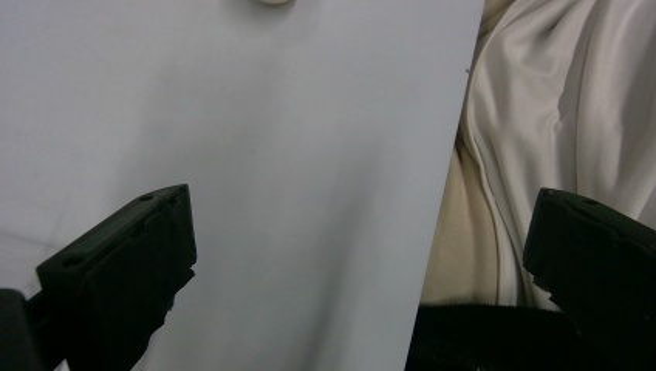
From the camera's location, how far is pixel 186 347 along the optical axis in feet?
0.56

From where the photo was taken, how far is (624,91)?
0.22 metres

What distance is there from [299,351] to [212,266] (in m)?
0.06

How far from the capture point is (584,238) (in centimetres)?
7.2

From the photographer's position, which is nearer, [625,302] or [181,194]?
[625,302]

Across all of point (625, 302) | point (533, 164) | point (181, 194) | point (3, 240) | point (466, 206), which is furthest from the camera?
point (466, 206)

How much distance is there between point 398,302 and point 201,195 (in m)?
0.12

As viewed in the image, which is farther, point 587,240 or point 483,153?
point 483,153

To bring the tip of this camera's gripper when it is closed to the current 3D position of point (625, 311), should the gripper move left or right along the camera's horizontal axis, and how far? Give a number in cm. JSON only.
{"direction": "right", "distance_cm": 4.8}

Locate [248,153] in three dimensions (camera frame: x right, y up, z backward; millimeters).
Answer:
(-44, 18, -186)

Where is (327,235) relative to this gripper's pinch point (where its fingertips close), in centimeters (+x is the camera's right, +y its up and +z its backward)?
(-1.0, -2.0, -7.1)

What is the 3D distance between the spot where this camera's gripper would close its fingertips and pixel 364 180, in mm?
78

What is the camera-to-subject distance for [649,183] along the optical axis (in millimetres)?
195

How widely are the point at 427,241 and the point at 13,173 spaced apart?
22.4 centimetres

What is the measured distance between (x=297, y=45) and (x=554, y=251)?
168mm

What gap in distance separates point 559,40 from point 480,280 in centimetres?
18.4

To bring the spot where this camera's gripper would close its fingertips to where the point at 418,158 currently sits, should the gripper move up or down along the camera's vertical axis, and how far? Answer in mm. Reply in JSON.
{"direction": "up", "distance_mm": 23}

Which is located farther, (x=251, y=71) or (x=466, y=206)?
(x=466, y=206)

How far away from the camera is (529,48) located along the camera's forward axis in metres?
0.25

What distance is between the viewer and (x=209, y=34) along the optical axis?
192mm

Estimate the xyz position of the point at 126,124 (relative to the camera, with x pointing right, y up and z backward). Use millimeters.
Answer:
(-110, 33, -181)

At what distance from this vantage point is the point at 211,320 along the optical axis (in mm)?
173

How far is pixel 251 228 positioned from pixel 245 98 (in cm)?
7.3

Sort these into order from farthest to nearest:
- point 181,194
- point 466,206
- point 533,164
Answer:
point 466,206 > point 533,164 > point 181,194

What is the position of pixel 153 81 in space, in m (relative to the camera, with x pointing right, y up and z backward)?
(-0.097, 0.058, -0.185)

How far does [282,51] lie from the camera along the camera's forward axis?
19.4 cm

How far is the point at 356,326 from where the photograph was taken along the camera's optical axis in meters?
0.18
